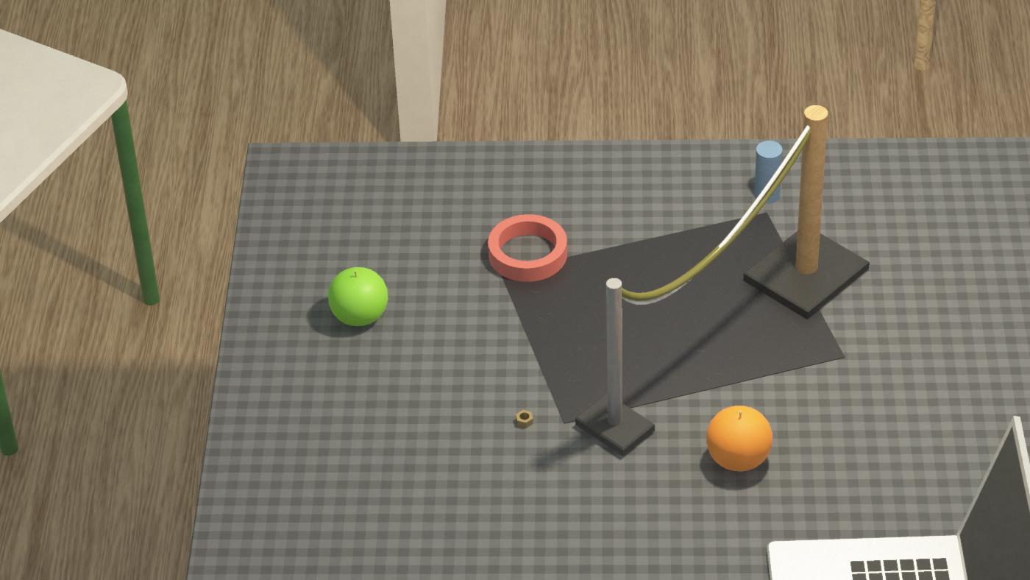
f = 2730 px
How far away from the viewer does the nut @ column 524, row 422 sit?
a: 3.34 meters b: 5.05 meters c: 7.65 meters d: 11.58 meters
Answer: a
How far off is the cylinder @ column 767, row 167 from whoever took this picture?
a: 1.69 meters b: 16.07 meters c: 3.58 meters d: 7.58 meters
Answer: c
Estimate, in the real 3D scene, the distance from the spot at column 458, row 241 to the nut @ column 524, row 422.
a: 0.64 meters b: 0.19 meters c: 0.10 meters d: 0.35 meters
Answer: d
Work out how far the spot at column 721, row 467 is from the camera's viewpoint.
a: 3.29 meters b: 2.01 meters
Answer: a
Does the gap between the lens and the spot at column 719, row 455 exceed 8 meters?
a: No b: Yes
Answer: a
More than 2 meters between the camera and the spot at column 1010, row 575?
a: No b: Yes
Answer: b
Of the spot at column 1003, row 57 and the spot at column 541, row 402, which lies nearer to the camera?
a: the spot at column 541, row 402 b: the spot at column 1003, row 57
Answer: a
